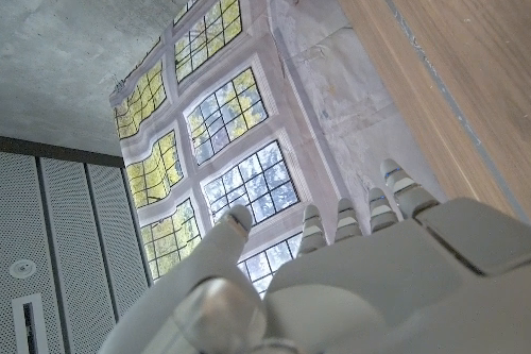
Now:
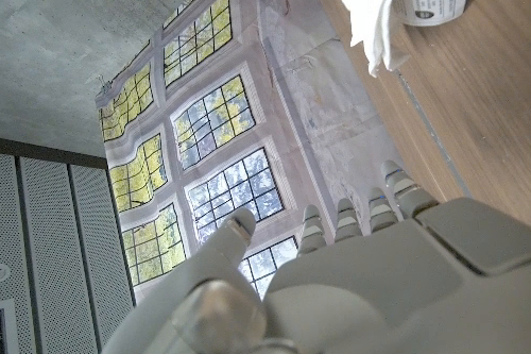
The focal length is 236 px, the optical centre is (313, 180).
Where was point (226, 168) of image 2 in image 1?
[240, 162]
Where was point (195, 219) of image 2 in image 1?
[212, 213]
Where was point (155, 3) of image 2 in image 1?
[164, 0]
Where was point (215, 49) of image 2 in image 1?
[225, 42]
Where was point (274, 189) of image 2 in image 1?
[289, 182]
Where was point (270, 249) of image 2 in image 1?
[286, 241]
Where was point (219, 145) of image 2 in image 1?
[232, 138]
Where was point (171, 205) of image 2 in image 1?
[188, 200]
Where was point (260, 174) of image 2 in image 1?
[275, 167]
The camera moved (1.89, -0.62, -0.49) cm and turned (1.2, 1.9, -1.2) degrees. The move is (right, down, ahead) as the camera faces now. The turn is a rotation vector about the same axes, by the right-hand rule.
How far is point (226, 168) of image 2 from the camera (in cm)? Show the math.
Match in image 1: (240, 162)
Lens distortion: small
Corrected for the turn = (240, 162) rotated by (-1.2, -1.9, 1.2) degrees = (232, 165)
Shift in x = 232 − 226 = 6 px, too small to triangulate
Estimated depth ≈ 65.6 cm
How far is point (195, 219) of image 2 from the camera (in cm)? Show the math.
Match in image 1: (212, 213)
Lens distortion: small
Corrected for the turn = (212, 213) rotated by (-1.2, -1.9, 1.2) degrees = (202, 216)
Shift in x = 202 − 195 = 7 px, too small to triangulate
Estimated depth ≈ 67.3 cm
